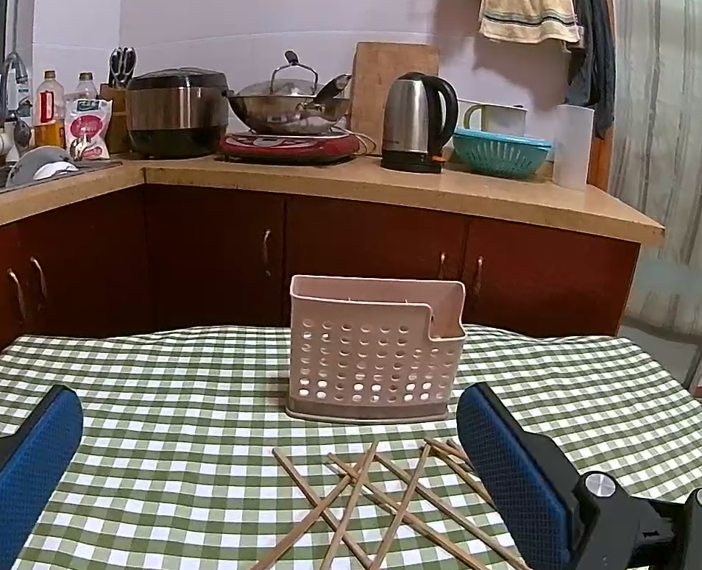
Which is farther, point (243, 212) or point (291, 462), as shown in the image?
point (243, 212)

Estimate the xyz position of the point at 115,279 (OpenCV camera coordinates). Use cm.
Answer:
(-52.3, -0.8, 91.9)

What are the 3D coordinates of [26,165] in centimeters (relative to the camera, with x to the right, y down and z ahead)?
(-72.2, -26.9, 80.7)

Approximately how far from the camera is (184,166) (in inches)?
37.42

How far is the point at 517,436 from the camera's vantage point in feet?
0.317

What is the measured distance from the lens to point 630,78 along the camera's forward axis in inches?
51.71

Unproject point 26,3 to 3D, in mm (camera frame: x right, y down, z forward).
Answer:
(-1017, -932, 982)

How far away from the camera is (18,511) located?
0.216 ft

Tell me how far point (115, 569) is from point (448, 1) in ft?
4.858

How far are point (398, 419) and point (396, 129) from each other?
0.732 metres

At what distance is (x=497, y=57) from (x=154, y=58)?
120.2 cm

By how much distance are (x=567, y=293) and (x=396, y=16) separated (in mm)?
952

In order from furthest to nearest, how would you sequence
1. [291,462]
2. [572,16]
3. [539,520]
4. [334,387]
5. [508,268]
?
[572,16] > [508,268] > [334,387] > [291,462] > [539,520]

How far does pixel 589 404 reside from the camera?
531 mm

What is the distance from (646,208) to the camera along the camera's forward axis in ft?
4.772

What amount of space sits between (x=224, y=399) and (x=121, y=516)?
204 millimetres

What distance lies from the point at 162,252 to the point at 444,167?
751 mm

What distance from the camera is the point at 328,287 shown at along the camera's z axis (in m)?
0.486

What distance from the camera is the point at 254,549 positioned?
313 millimetres

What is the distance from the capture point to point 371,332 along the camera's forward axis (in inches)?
17.47

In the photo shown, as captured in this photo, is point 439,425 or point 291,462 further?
point 439,425

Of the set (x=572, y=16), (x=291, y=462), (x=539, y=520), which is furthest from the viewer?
(x=572, y=16)

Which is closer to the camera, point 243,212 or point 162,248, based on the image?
point 243,212
